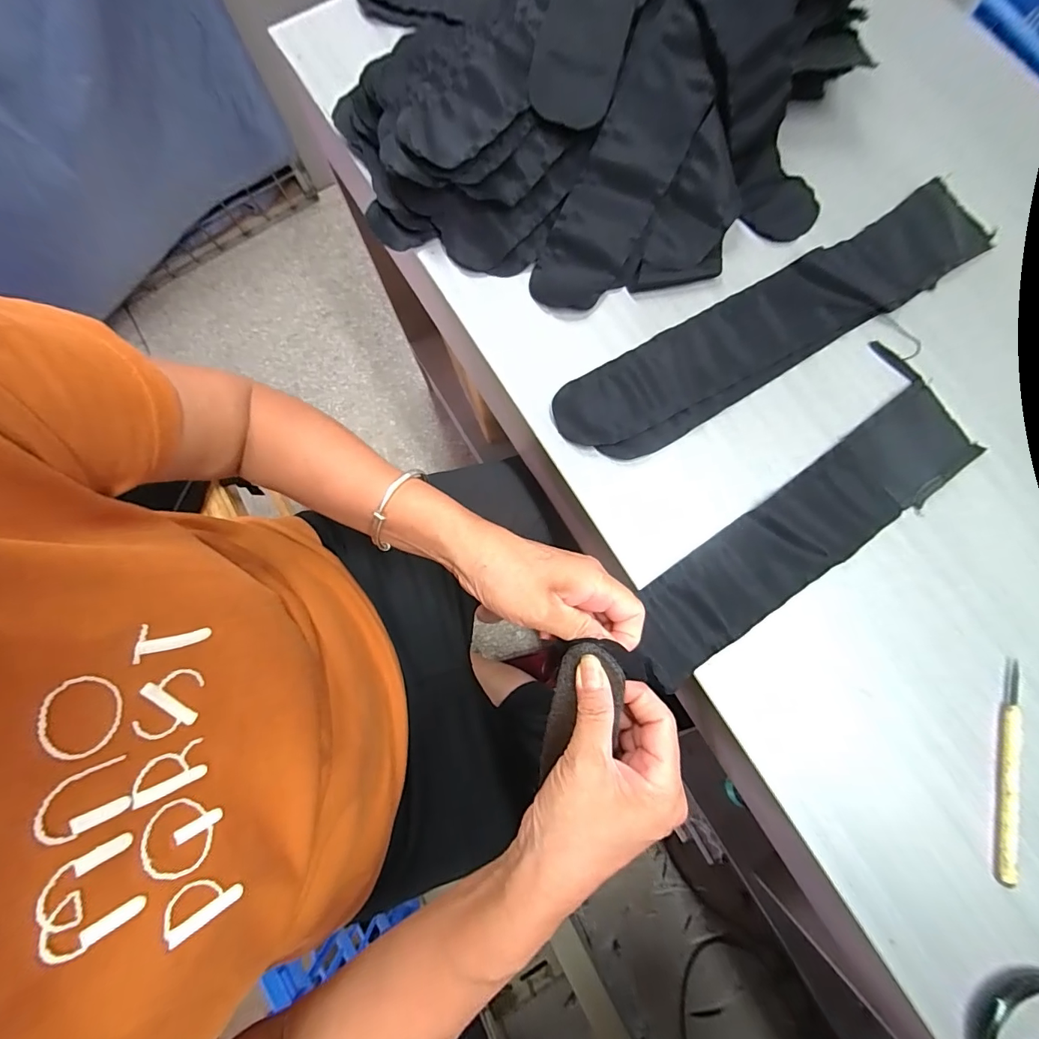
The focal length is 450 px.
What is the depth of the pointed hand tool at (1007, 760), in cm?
31.4
